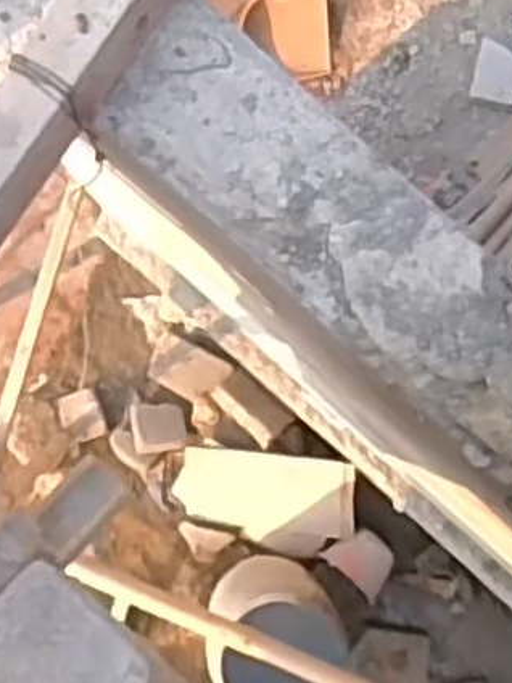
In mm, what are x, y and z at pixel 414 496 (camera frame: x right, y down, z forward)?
(434, 421, 2875)

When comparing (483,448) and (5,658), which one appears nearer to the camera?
(5,658)

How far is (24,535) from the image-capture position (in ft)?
1.903

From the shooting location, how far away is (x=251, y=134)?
0.717 metres

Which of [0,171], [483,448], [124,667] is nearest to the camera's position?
[124,667]

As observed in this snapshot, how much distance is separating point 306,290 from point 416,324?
0.082 meters

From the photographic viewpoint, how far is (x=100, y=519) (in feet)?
2.128

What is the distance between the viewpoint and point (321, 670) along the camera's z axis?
274.6 cm

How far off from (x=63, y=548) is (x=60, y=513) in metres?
0.026

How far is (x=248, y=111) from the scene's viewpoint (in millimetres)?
718

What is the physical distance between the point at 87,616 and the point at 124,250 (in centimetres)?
243.2

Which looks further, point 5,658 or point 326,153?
point 326,153

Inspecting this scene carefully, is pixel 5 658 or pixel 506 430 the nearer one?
pixel 5 658

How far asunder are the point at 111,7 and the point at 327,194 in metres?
0.193

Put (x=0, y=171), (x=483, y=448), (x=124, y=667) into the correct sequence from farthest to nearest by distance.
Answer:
(x=483, y=448) > (x=0, y=171) > (x=124, y=667)

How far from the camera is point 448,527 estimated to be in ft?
9.318

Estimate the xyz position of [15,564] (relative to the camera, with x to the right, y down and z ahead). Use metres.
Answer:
(-0.130, 0.120, 0.573)

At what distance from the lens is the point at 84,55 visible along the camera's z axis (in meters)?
0.663

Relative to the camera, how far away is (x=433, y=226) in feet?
2.349

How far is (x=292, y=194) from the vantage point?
2.354 ft

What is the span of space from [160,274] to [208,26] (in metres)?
2.196

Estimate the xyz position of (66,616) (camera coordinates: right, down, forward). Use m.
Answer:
(-0.101, 0.146, 0.568)

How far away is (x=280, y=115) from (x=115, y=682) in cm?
38.3
